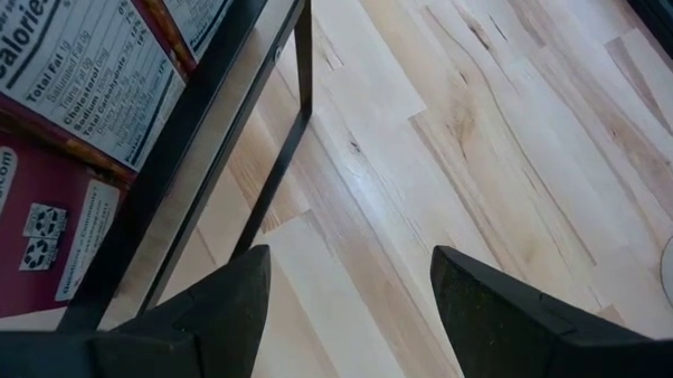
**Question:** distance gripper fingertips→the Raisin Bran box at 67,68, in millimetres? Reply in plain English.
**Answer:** The distance from the fingertips to the Raisin Bran box at 67,68 is 89 mm.

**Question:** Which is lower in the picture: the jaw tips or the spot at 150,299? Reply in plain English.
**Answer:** The spot at 150,299 is lower in the picture.

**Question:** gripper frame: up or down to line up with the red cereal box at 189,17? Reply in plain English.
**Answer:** To aim directly at the red cereal box at 189,17, the end effector must shift, in its own frame, up.

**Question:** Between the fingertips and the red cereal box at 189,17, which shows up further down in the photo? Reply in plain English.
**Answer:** In the photo, the fingertips appear further down.

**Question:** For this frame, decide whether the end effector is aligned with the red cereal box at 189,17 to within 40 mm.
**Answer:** No.

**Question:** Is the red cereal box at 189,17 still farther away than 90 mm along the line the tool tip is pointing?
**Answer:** No.

